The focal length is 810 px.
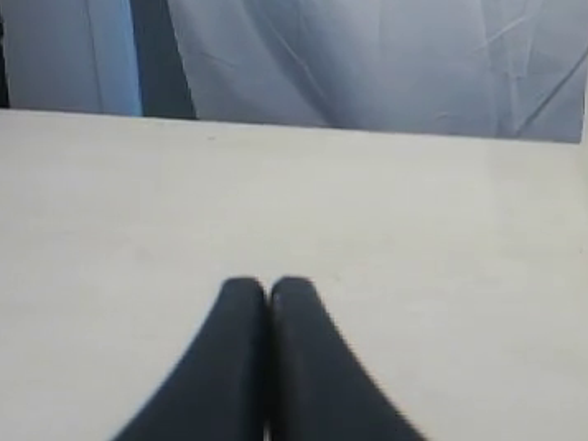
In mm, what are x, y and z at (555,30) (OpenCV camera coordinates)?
(267, -194, 823)

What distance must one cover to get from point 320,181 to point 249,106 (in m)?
0.418

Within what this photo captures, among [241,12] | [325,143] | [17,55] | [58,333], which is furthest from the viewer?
[17,55]

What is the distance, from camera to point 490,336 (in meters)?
0.513

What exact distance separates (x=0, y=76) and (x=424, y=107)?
0.473 m

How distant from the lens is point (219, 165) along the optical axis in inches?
27.26

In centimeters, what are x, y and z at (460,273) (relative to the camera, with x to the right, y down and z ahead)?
(11.2, 3.5, 56.5)

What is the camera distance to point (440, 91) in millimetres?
896

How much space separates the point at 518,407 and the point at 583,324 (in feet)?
0.287

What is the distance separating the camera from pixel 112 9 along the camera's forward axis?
42.24 inches

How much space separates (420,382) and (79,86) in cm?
84.0

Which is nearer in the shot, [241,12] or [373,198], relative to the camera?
[373,198]

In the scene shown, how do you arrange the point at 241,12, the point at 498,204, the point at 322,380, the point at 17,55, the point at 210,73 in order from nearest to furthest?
the point at 322,380 → the point at 498,204 → the point at 241,12 → the point at 210,73 → the point at 17,55

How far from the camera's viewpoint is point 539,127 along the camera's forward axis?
894mm

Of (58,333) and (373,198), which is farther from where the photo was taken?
(373,198)

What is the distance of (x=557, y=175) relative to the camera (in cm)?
67.8

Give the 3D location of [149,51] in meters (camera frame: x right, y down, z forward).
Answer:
(-0.199, -0.231, 1.090)

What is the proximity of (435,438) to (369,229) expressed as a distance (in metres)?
0.195

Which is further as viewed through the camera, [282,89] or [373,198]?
[282,89]

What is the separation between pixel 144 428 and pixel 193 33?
0.971 meters

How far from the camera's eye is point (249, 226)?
24.10 inches

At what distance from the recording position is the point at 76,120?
769 millimetres

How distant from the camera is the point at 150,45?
42.65 inches
